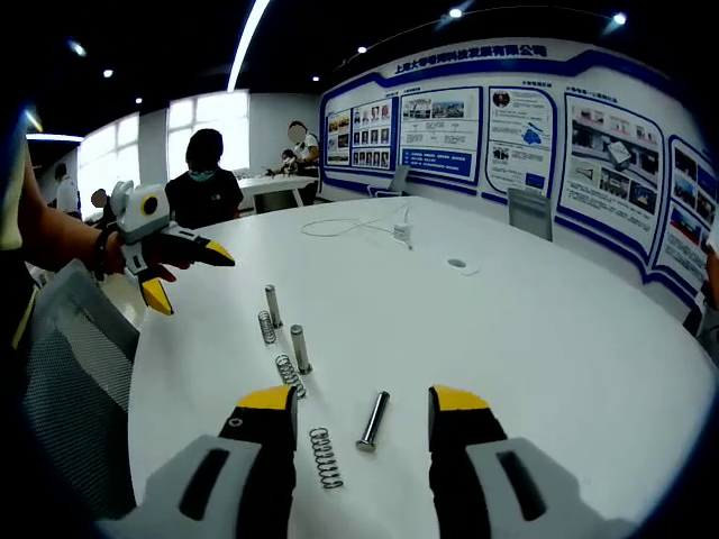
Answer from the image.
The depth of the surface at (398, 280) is 406 mm.
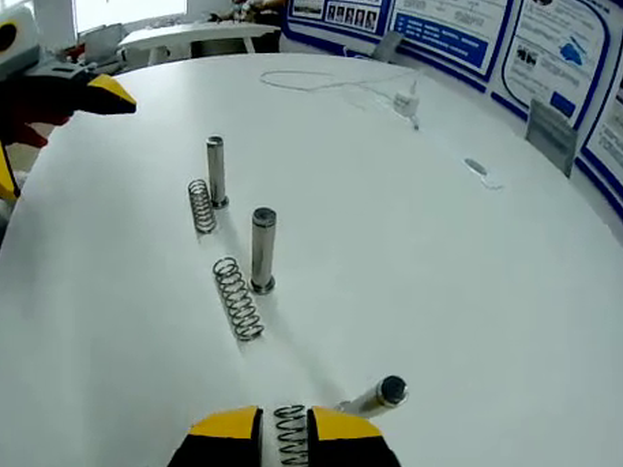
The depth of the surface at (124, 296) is 150 mm.
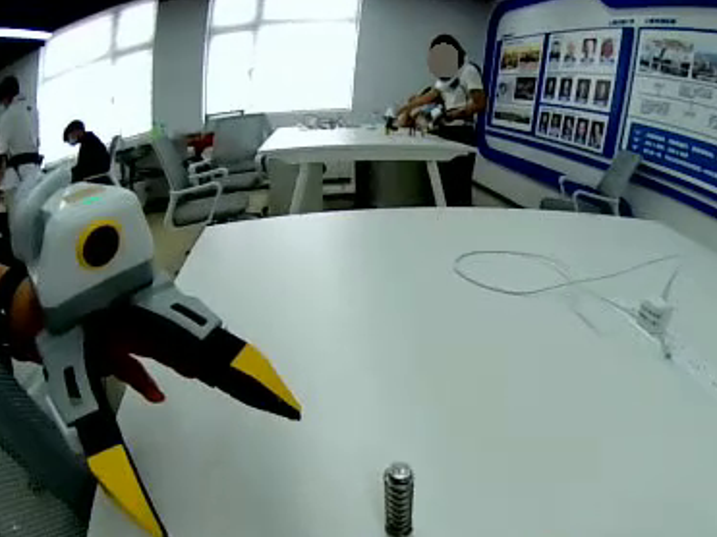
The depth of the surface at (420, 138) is 2619 mm.
